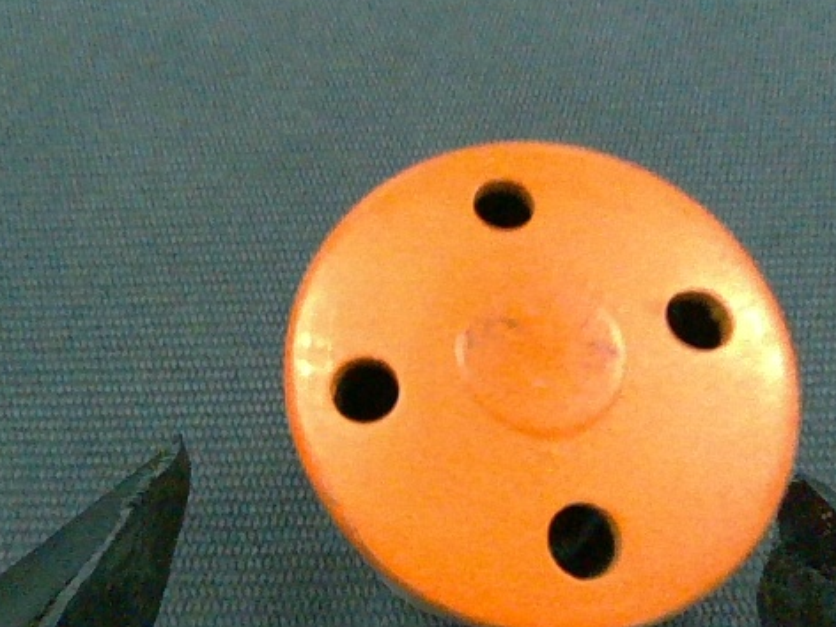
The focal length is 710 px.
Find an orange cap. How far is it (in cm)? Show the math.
Position in the image: (544, 387)
Edge pixels: (359, 206), (727, 574)
Size in pixels = sqrt((727 - 359)^2 + (574 - 206)^2) = 520 px
True size ≈ 5.4 cm
Distance from the camera = focal length * true size / size in pixels = 710 * 5.4 / 520 = 7.4 cm
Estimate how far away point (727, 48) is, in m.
0.185
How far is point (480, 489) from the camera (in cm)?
6.9
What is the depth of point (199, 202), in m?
0.164
